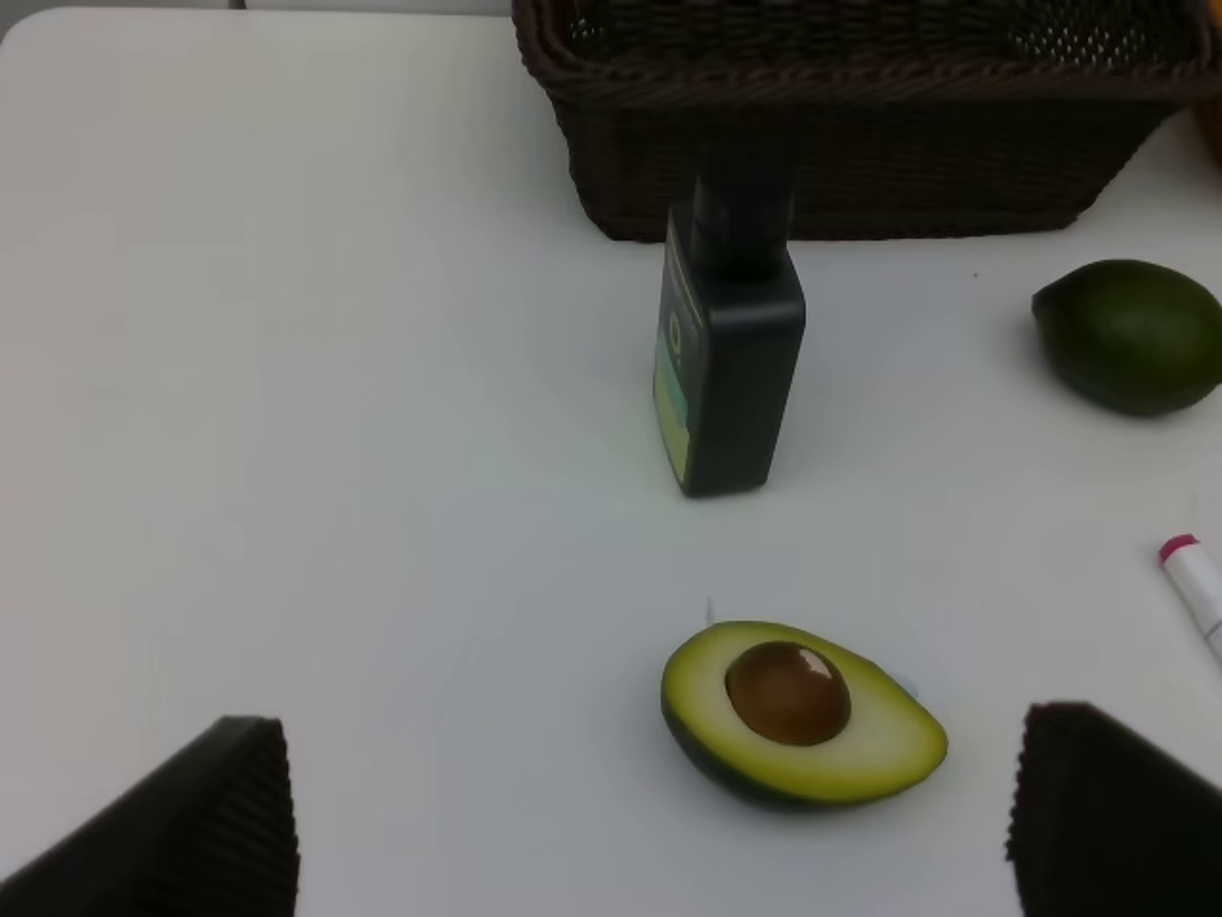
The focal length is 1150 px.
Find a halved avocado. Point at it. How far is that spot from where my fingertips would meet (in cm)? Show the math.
Where the fingertips would meet: pixel (653, 748), depth ≈ 12.4 cm
Halved avocado: pixel (802, 711), depth ≈ 35.7 cm
Ahead = object depth - fingertip depth = 35.7 - 12.4 = 23.3 cm
Right of the fingertips ≈ 5.2 cm
Down from the fingertips ≈ 4.5 cm
Straight-line distance = √(ahead² + right² + down²) = √(23.3² + 5.2² + 4.5²) = 24.3 cm
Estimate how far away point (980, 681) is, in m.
0.422
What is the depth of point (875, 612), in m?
0.436
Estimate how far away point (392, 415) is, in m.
0.475
